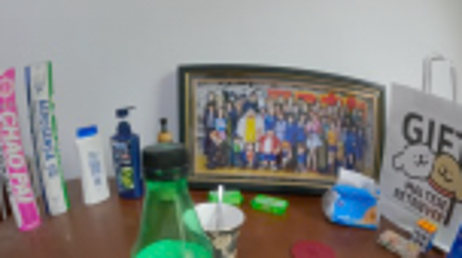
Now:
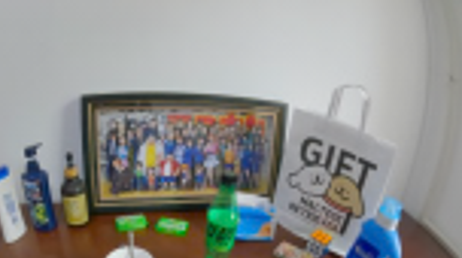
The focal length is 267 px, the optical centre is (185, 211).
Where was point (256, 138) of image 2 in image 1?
[358, 121]
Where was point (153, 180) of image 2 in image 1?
[252, 157]
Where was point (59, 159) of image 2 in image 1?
[153, 127]
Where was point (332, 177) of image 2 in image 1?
[435, 156]
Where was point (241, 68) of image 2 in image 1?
[336, 48]
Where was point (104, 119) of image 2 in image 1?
[202, 91]
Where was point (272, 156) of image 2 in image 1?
[374, 142]
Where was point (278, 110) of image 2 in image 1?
[377, 93]
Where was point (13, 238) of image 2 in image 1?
[93, 201]
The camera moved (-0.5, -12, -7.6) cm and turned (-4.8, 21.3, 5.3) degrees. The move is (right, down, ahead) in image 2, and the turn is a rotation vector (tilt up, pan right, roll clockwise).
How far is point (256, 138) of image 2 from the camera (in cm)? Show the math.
In image 1: (358, 121)
Lens distortion: too large to triangulate
Depth ≈ 79.9 cm
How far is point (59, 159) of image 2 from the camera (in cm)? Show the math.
In image 1: (153, 127)
Lens distortion: too large to triangulate
Depth ≈ 75.5 cm
